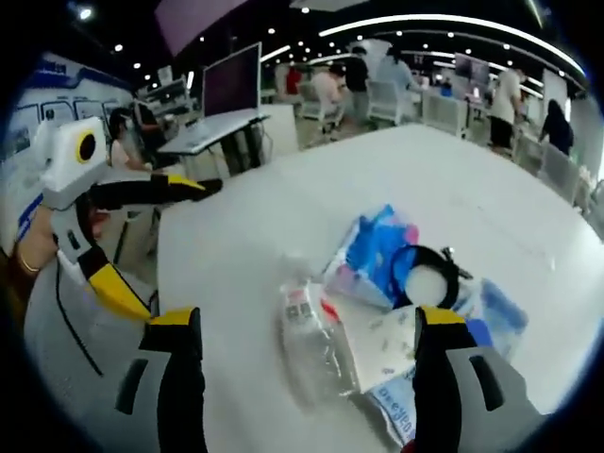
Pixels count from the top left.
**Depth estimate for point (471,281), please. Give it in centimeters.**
19.6 cm

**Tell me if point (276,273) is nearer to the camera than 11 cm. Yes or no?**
no

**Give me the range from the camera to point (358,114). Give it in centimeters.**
246.8 cm

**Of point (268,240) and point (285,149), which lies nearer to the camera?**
point (268,240)

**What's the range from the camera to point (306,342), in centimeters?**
14.6 cm

